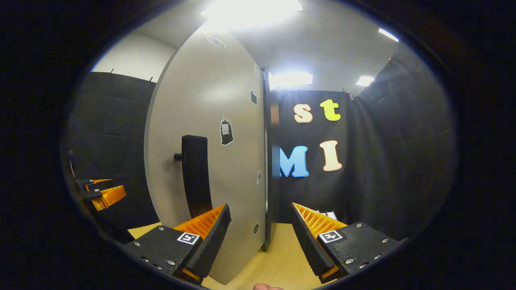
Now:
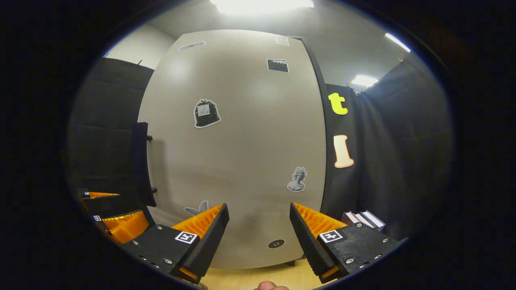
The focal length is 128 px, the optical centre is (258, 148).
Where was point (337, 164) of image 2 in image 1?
[325, 168]
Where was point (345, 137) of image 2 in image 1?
[335, 142]
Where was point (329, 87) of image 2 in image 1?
[323, 93]
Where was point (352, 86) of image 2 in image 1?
[348, 91]
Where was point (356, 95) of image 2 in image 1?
[351, 99]
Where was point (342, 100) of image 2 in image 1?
[336, 106]
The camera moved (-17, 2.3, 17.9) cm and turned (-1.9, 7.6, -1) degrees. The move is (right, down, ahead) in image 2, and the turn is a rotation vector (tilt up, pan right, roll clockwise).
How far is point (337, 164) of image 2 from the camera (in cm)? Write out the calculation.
In image 1: (325, 168)
Lens distortion: too large to triangulate
Depth ≈ 79.4 cm
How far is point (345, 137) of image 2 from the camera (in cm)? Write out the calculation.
In image 1: (335, 142)
Lens distortion: too large to triangulate
Depth ≈ 85.7 cm
